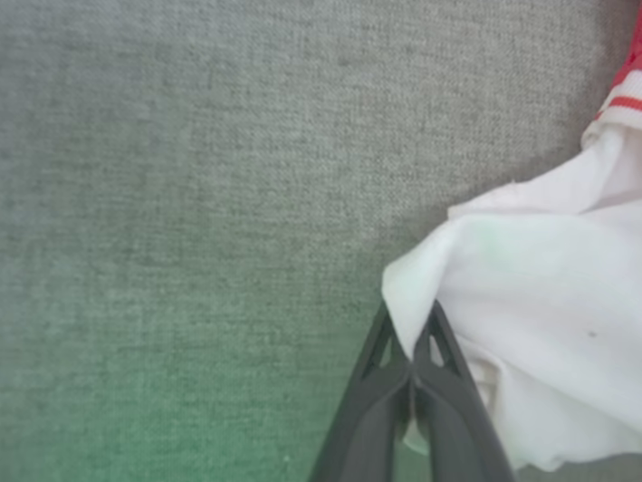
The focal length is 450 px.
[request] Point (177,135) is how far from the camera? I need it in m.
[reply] 0.112m
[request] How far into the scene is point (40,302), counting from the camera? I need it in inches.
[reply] 4.3in
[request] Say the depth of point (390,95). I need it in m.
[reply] 0.114m
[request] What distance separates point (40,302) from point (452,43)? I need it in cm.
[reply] 11.7cm
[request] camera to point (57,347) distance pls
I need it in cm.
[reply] 10.8cm
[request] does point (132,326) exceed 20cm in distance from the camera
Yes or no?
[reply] no
